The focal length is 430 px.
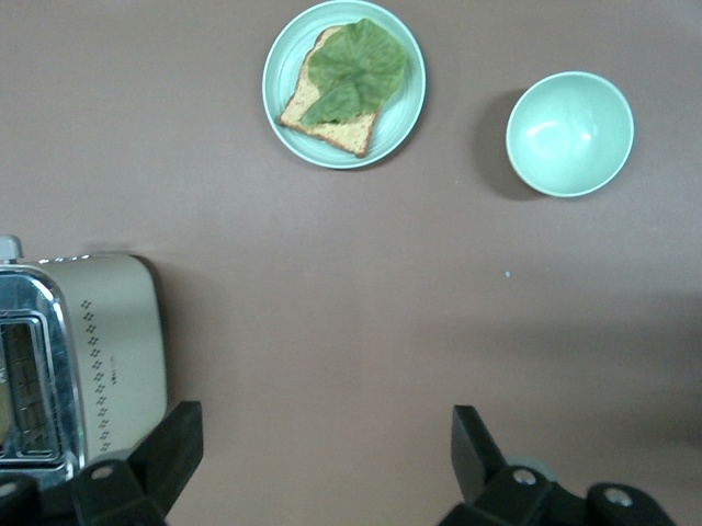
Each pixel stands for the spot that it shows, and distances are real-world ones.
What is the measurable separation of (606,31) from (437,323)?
1.328 feet

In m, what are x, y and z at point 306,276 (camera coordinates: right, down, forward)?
(-0.063, 0.012, 0.564)

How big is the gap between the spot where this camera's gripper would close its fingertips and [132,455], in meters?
0.071

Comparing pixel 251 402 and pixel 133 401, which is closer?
pixel 133 401

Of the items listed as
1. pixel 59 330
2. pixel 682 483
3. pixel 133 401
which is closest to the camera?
pixel 59 330

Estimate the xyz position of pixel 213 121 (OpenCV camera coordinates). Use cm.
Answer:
(-18.5, -19.2, 55.4)

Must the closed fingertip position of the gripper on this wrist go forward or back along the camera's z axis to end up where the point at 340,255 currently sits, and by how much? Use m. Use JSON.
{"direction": "forward", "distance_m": 0.393}

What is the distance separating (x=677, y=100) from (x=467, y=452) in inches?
22.33

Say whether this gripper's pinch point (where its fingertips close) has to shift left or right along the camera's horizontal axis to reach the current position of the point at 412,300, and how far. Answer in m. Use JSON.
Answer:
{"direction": "right", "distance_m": 0.086}

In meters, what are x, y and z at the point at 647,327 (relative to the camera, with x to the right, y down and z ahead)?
(0.367, 0.074, 0.528)

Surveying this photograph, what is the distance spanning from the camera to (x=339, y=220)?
0.552 metres

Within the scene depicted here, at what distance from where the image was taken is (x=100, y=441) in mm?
451

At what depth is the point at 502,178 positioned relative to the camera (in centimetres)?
52.7

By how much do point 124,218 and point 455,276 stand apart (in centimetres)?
45.4

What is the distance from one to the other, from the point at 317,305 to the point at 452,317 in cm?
17.7

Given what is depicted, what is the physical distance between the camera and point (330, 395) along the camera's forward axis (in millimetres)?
578

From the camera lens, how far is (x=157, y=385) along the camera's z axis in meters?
0.560

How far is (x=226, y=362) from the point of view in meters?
0.588

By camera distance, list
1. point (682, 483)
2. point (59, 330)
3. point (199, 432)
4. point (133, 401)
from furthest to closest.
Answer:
point (682, 483) > point (133, 401) > point (59, 330) > point (199, 432)

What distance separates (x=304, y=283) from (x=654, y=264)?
43.9 cm

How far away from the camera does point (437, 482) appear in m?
0.576

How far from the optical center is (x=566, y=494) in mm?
106

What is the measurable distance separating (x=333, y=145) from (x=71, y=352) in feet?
1.194

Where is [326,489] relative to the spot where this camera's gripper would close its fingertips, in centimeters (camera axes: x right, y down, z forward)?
(-2.9, 24.9, 42.9)

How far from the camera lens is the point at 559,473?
55.8cm

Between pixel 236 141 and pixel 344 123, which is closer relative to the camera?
pixel 344 123

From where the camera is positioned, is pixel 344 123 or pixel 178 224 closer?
pixel 344 123
